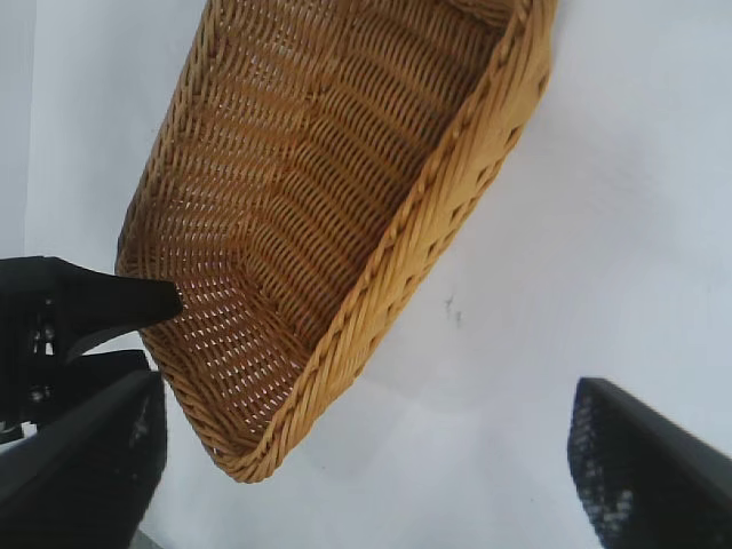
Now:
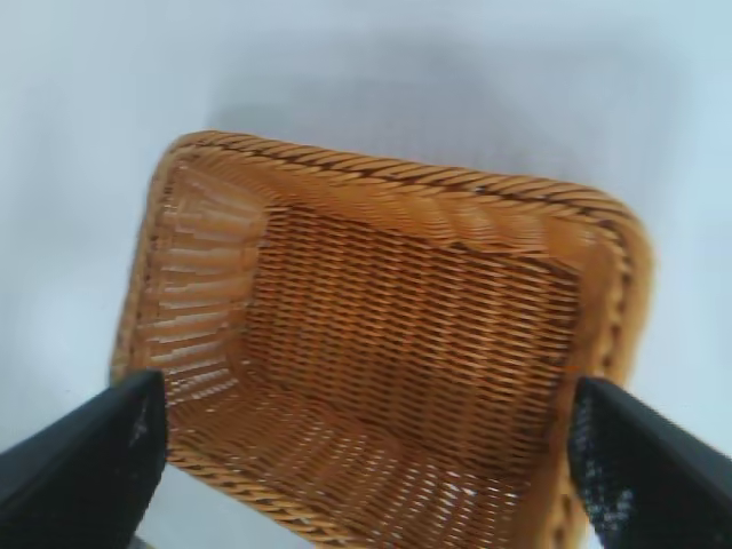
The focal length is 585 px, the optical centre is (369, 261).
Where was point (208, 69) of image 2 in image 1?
hidden
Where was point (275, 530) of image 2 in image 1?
out of view
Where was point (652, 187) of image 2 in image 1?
out of view
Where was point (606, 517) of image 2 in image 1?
on the gripper
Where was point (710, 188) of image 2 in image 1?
out of view
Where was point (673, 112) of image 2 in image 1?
out of view
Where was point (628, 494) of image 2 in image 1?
on the gripper
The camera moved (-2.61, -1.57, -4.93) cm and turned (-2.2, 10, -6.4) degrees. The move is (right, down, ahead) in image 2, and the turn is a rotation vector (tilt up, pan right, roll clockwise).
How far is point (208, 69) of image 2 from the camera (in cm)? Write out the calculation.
Match in image 1: hidden, so can't triangulate
Estimated depth ≈ 44.9 cm
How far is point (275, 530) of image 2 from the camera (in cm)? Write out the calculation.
Match in image 1: out of view, so can't triangulate
Estimated depth ≈ 39.2 cm
